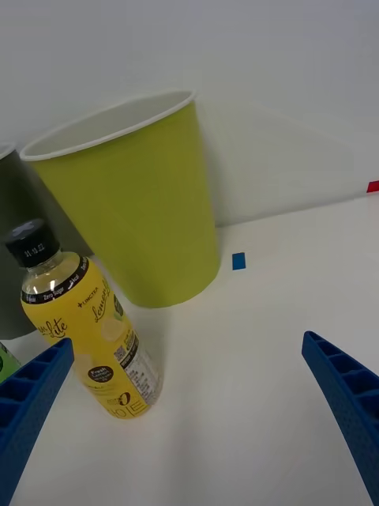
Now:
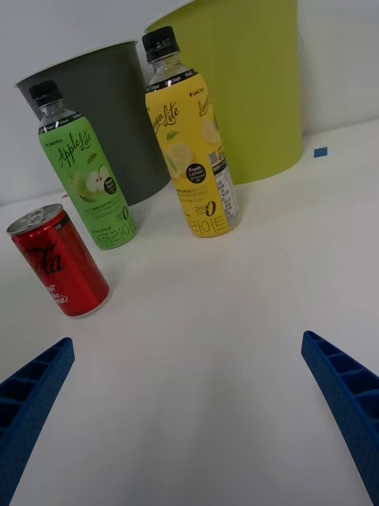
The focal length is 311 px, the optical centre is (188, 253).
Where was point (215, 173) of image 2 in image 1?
[124, 367]
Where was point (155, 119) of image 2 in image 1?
[38, 327]
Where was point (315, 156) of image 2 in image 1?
[234, 266]
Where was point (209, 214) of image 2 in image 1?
[124, 404]
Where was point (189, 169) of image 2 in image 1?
[92, 372]
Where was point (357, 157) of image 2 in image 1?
[276, 278]
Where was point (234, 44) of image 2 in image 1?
[132, 189]
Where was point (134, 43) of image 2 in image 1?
[14, 152]
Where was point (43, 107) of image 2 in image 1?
out of view
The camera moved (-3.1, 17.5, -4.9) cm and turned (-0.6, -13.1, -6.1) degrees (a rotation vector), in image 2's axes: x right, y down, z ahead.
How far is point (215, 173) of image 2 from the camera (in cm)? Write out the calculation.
Match in image 1: (124, 367)
Lens distortion: small
Without the rotation = (124, 367) rotated by (0.6, 13.1, 6.1) degrees = (185, 357)
Shift in y = 357 - 173 = 184 px
Pixels from centre = 357 - 253 = 104 px
Depth = (focal length * move down - pixels from centre * move ahead) / shift = (311 * 17.5 - 104 * (-4.9)) / 184 = (5442.5 - (-509.6)) / 184 = 5952.1 / 184 = 32.3 cm
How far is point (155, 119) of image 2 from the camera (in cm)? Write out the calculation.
Match in image 1: (38, 327)
Lens distortion: small
Without the rotation = (38, 327) rotated by (0.6, 13.1, 6.1) degrees = (112, 306)
Shift in y = 306 - 119 = 187 px
Pixels from centre = 306 - 253 = 53 px
Depth = (focal length * move down - pixels from centre * move ahead) / shift = (311 * 17.5 - 53 * (-4.9)) / 187 = (5442.5 - (-259.7)) / 187 = 5702.2 / 187 = 30.5 cm
